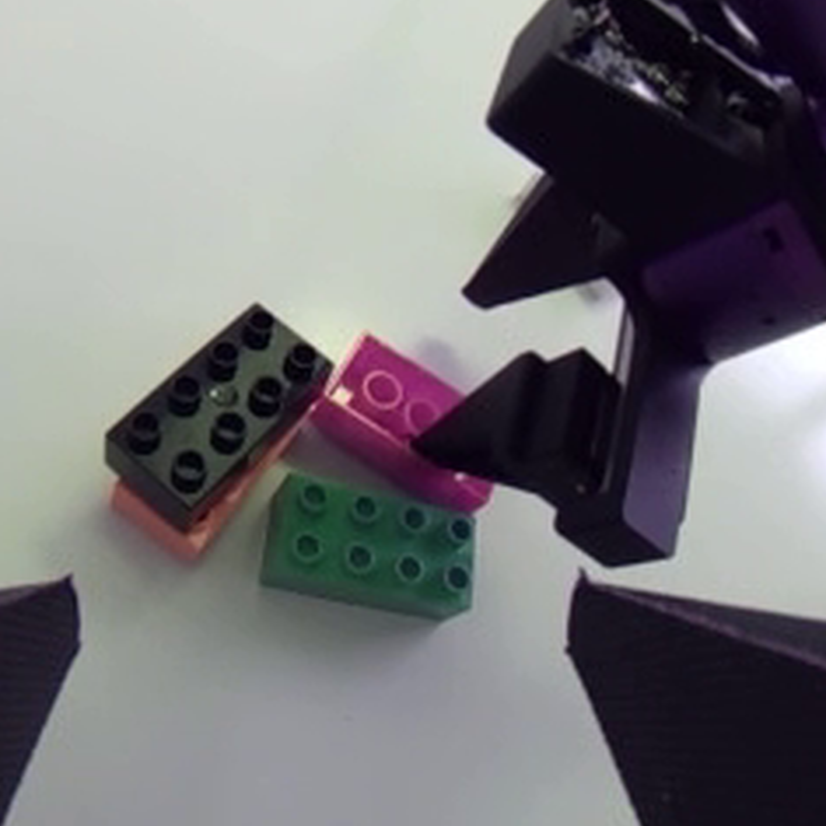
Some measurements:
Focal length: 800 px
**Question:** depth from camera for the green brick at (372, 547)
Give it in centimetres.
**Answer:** 23.5

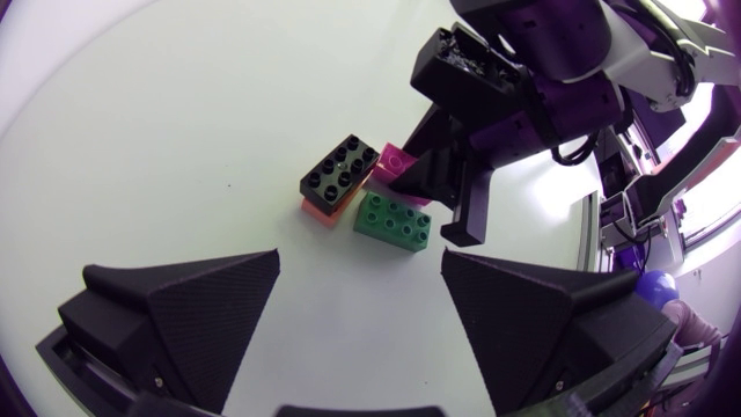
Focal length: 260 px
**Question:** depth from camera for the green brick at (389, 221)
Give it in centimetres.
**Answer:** 21.8

